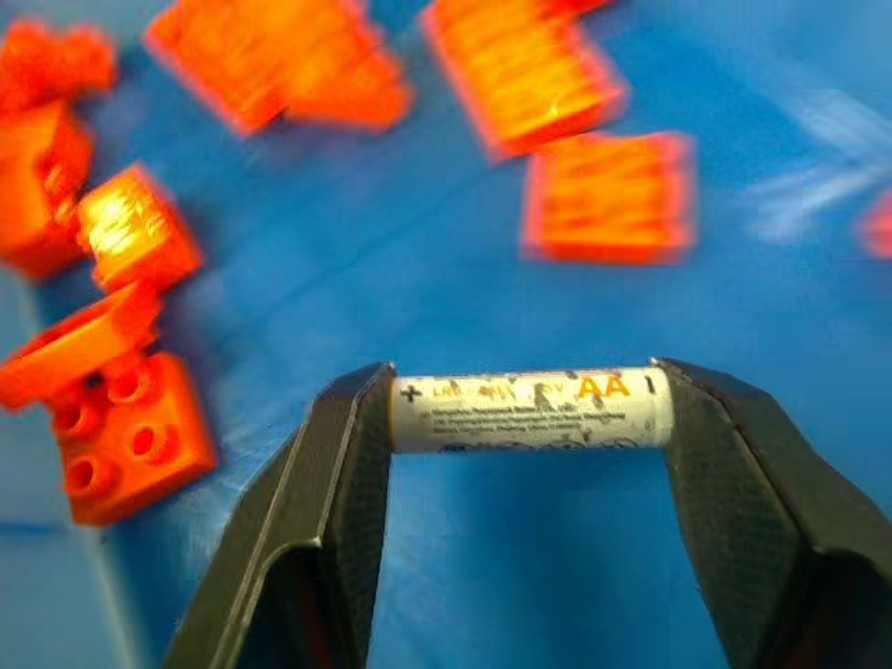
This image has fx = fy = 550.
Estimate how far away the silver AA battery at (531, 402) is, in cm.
9.4
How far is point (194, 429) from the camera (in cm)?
13.9
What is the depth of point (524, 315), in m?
0.142
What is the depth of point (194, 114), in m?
0.197
